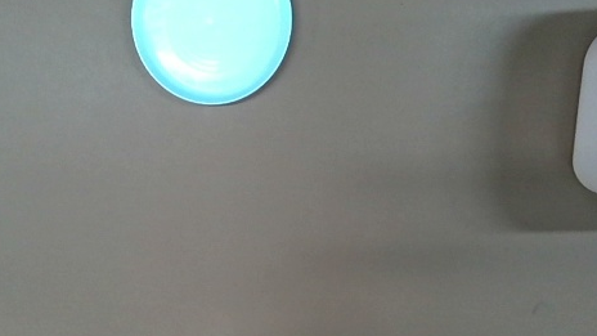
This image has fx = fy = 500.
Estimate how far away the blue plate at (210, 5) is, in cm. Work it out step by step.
True size ≈ 18.4 cm
Edge pixels: (131, 18), (291, 18)
Size in pixels = 291 − 131 = 160 px
Depth = focal length × true size ÷ size in pixels = 500 × 18.4 ÷ 160 = 57.5 cm
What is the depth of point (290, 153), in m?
0.618
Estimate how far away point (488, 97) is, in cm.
59.0
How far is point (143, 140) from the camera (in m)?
0.623
